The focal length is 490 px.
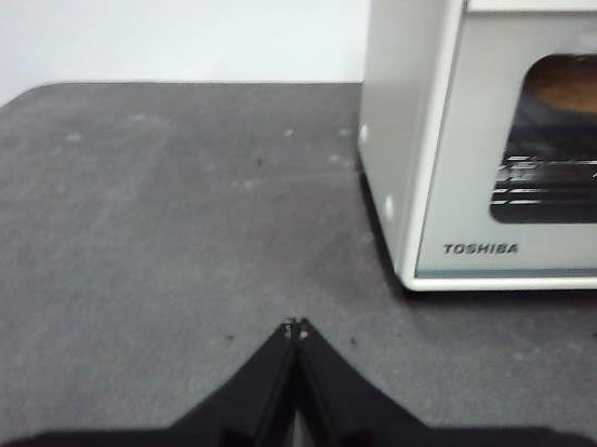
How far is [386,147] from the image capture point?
317 millimetres

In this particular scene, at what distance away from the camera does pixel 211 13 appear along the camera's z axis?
66.2cm

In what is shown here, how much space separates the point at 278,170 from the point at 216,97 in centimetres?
23.5

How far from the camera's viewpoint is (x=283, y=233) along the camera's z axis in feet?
1.234

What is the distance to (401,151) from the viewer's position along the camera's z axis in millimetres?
276

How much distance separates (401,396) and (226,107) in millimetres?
462

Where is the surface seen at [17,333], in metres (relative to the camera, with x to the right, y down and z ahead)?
(-0.164, 0.064, 0.287)

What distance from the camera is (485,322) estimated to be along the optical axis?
29.5cm

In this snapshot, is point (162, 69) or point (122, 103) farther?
point (162, 69)

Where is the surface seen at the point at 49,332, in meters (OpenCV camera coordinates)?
(-0.146, 0.064, 0.287)

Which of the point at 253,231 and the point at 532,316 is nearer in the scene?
the point at 532,316

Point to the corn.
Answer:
(586, 86)

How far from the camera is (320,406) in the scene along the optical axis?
8.6cm

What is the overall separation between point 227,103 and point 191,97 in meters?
0.053

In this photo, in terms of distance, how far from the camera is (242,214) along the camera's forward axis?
1.316 feet

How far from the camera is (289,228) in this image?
15.10 inches

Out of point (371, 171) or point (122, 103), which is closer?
point (371, 171)

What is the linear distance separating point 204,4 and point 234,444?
684 mm

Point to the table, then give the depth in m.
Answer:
(135, 247), 0.360 m
